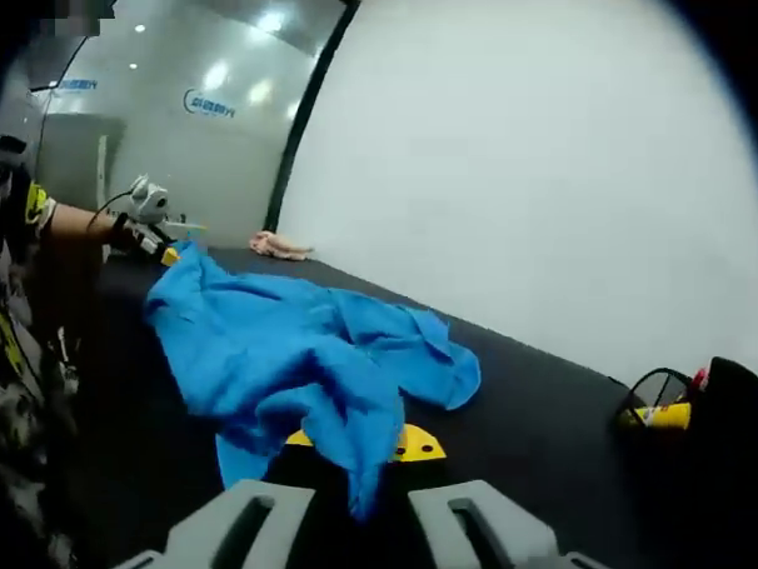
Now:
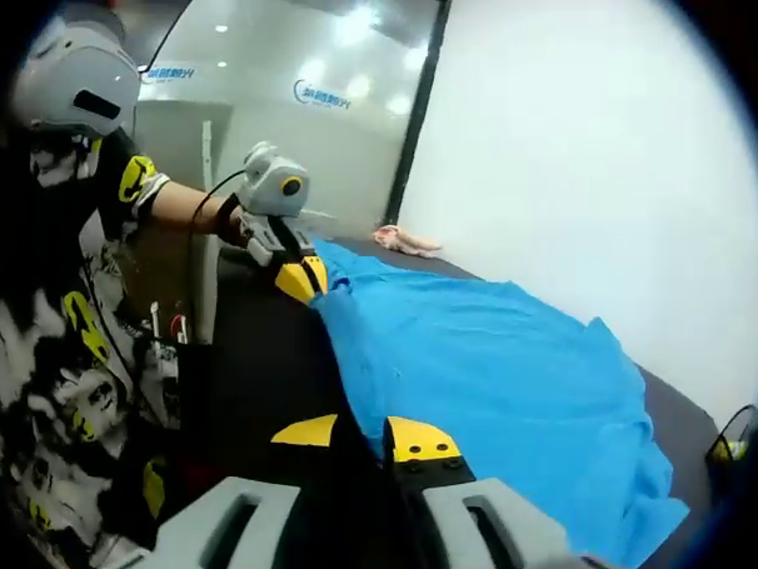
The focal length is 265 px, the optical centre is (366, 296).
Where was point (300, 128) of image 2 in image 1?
[187, 139]
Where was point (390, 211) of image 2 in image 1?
[270, 217]
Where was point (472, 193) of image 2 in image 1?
[343, 195]
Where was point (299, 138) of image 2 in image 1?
[185, 149]
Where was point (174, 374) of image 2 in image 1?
[75, 390]
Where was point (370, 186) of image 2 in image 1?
[251, 194]
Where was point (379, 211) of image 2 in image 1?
[260, 218]
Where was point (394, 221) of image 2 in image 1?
[274, 227]
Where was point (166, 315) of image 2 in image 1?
[70, 338]
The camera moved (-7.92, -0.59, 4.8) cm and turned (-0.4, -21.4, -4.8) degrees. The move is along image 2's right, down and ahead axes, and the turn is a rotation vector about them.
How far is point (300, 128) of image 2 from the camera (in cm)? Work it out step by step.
Match in image 1: (187, 139)
Lens distortion: too large to triangulate
Depth ≈ 84.2 cm
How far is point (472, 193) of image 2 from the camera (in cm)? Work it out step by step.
Match in image 1: (343, 195)
Lens distortion: too large to triangulate
Depth ≈ 78.5 cm
